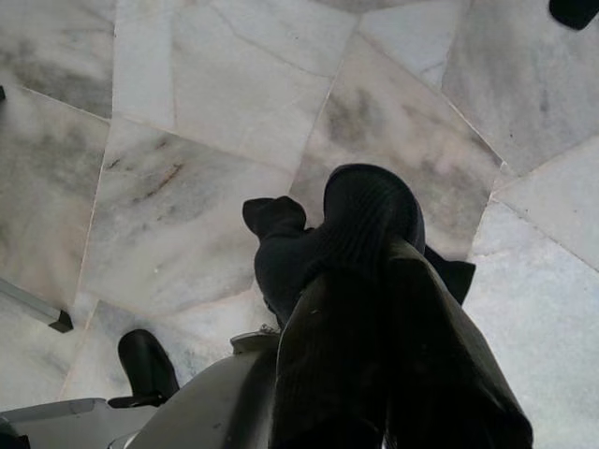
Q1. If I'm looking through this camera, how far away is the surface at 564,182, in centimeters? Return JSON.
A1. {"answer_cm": 62.2}

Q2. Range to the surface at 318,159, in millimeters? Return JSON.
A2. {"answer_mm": 644}

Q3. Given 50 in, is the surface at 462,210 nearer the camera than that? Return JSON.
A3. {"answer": true}

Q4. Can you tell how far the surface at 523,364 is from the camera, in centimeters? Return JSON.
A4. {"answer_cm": 60.2}

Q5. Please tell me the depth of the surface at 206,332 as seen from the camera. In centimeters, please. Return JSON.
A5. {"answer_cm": 62.5}

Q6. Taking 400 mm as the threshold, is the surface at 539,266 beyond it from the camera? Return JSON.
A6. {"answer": true}

